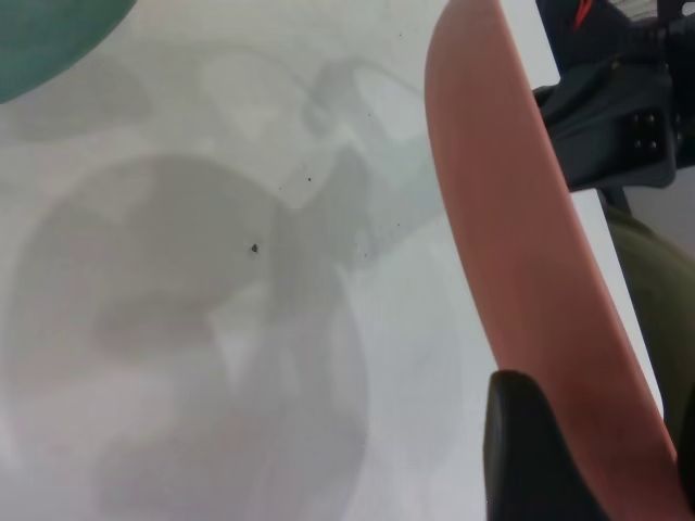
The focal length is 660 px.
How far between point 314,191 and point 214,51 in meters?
0.071

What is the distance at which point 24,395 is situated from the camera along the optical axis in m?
0.204

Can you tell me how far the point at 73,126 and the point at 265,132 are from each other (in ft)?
0.264

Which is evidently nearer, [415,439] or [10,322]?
[10,322]

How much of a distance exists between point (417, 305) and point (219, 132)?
129 millimetres

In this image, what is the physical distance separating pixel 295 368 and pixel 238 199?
0.073 meters

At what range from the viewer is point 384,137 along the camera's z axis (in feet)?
1.096

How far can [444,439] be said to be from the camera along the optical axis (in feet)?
1.074

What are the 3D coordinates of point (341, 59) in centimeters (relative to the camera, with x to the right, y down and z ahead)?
(-0.6, -10.1, 32.1)

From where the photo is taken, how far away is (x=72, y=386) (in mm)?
214

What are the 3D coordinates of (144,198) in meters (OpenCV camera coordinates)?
(-0.076, -0.025, 0.241)

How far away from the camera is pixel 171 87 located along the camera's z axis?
255 mm

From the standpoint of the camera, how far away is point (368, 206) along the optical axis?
317 mm

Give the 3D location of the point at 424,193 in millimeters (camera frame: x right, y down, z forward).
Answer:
(36, -39, 347)

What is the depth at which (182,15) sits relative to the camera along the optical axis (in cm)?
26.1

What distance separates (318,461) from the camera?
273 millimetres

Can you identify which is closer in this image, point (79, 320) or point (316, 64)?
point (79, 320)

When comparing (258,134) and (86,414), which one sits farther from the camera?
(258,134)

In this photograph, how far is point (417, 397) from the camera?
320 millimetres

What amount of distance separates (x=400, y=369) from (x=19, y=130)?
0.187m

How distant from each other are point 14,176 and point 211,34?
0.329ft
